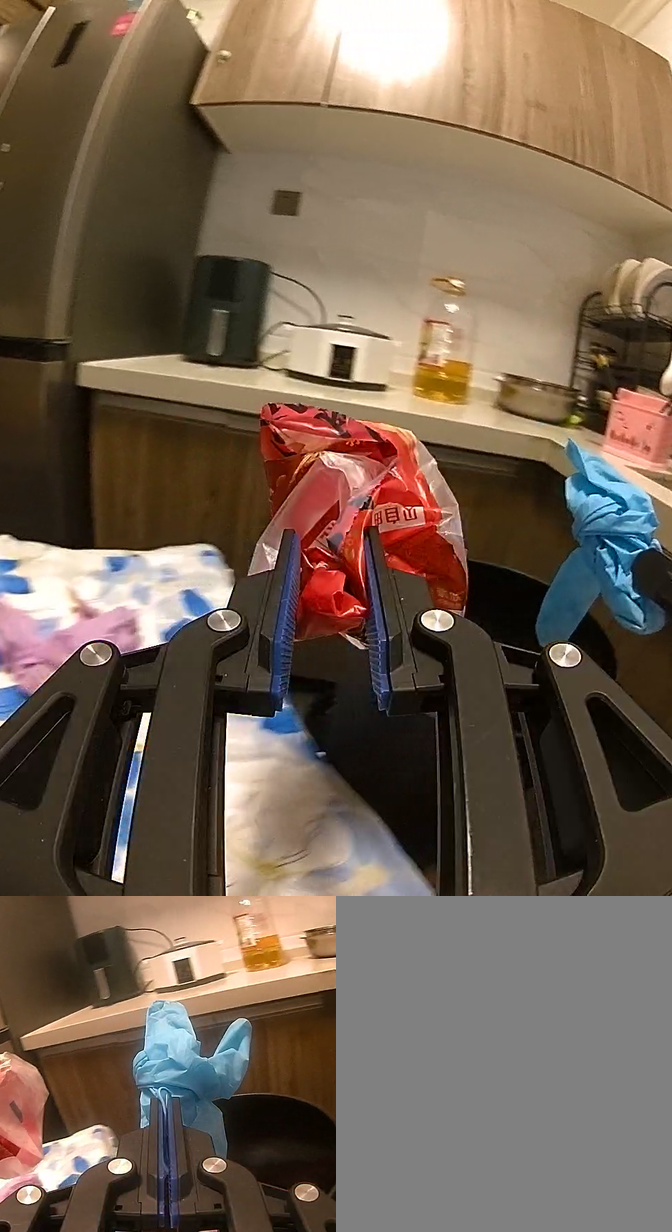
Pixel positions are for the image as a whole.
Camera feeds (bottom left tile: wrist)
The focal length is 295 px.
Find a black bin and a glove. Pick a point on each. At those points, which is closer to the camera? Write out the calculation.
Black bin: pixel (285, 1135), depth ≈ 33.1 cm
Glove: pixel (180, 1059), depth ≈ 13.3 cm
Compare the depths: 13.3 < 33.1
Answer: glove
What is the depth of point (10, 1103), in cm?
15.9
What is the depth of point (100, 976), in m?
1.101
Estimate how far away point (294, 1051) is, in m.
0.728
